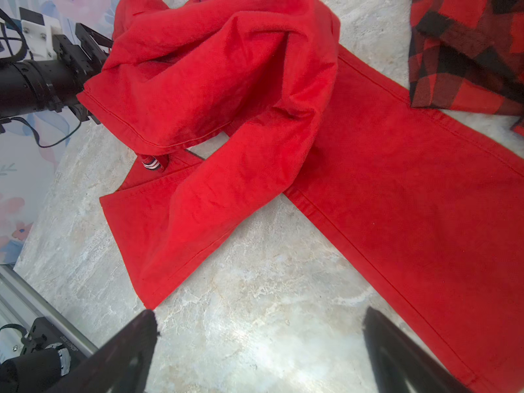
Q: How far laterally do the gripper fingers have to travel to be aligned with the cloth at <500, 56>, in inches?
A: 9.0 in to the right.
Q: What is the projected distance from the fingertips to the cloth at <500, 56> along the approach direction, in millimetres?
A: Still 177 mm.
